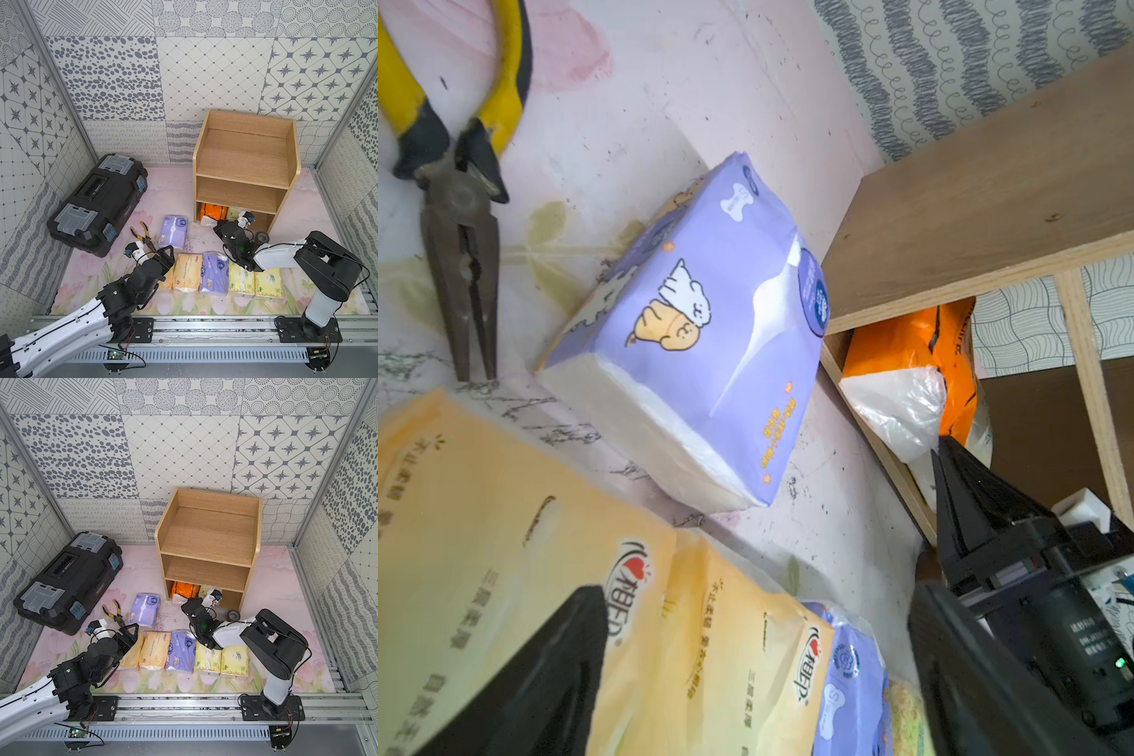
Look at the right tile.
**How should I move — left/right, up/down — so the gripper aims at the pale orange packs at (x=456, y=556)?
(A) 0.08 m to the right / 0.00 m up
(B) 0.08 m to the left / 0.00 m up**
(B)

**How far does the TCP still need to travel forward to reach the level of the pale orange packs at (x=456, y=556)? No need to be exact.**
0.01 m

